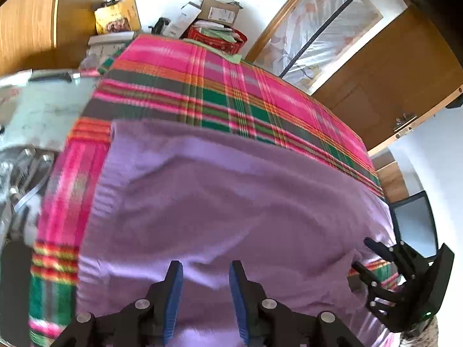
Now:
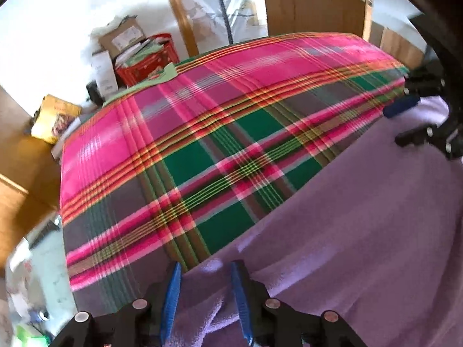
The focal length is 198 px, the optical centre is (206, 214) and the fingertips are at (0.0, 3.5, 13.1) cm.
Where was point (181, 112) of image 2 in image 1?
[226, 79]
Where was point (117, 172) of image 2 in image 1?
[172, 72]
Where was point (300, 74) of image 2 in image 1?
[300, 118]
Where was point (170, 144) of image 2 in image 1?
[211, 85]
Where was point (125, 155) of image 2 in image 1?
[183, 70]
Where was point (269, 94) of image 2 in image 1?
[274, 110]
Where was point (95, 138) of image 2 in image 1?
[169, 50]
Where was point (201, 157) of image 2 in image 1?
[223, 101]
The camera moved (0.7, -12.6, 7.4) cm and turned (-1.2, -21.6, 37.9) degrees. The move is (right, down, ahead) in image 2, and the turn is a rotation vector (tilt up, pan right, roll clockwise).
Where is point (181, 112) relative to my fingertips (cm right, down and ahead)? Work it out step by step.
Match in image 1: (226, 79)
Lens distortion: too large to triangulate
Depth ~ 19.5 cm
Right of the camera ~ -2.8 cm
Down from the camera ~ -11.2 cm
From the fingertips = (right, down, depth) - fingertips = (-2.8, -11.2, 19.5) - (0.0, 3.5, 13.1) = (-2.8, -14.7, 6.4) cm
Would the fingertips close on that exact spot? no
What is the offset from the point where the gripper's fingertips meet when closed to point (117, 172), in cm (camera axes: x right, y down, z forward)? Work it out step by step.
Match in image 1: (172, 72)
Lens distortion: too large to triangulate
Depth ~ 18.4 cm
Right of the camera ~ -9.2 cm
Down from the camera ~ -4.3 cm
From the fingertips = (right, down, depth) - fingertips = (-9.2, -4.3, 18.4) - (0.0, 3.5, 13.1) = (-9.2, -7.8, 5.3) cm
Would the fingertips close on that exact spot? no
